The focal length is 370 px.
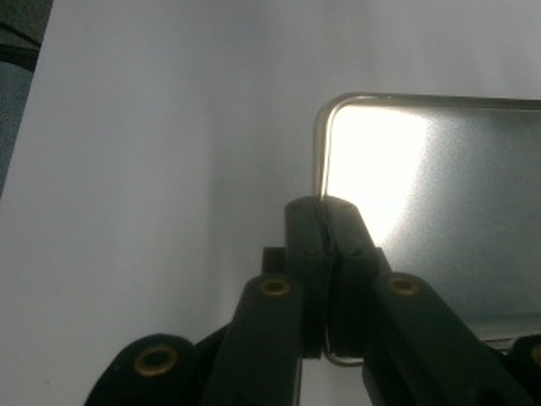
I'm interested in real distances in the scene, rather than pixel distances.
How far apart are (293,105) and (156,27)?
8.4cm

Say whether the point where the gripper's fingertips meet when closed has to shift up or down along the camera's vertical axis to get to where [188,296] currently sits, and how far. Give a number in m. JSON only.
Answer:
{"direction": "down", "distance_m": 0.032}

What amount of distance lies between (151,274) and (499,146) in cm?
13.2

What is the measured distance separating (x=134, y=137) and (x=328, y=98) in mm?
105

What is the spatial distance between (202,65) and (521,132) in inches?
6.03

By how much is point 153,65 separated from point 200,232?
3.62 inches

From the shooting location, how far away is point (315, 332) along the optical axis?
74mm

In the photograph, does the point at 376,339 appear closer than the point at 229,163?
Yes

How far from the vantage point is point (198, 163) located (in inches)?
6.89

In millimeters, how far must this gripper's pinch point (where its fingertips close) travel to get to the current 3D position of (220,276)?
62

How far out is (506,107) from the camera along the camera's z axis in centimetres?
9.4

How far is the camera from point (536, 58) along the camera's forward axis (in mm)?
258

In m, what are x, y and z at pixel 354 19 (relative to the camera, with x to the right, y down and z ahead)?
(0.053, -0.117, 0.231)

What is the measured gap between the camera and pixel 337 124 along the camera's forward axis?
9.0cm

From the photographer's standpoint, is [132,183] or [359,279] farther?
[132,183]

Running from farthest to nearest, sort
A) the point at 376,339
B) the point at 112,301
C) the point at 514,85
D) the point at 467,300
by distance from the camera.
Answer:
the point at 514,85 > the point at 112,301 > the point at 467,300 > the point at 376,339

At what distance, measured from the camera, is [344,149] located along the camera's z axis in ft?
0.302

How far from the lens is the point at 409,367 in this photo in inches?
1.99

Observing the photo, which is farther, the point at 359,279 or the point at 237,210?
the point at 237,210

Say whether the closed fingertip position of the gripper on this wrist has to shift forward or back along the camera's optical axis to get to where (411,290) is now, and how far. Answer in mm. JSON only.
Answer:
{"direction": "back", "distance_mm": 48}

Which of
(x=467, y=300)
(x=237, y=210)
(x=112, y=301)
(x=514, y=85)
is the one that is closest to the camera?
(x=467, y=300)

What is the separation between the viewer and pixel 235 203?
0.171m

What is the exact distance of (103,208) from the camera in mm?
159

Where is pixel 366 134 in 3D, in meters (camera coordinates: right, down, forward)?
(0.024, -0.017, 0.091)

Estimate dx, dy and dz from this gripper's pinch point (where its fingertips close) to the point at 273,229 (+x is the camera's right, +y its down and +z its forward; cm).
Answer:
(-1.2, 0.5, 5.8)

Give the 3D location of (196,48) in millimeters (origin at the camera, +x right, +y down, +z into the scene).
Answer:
(-39, -83, 198)

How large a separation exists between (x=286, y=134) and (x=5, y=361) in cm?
14.9
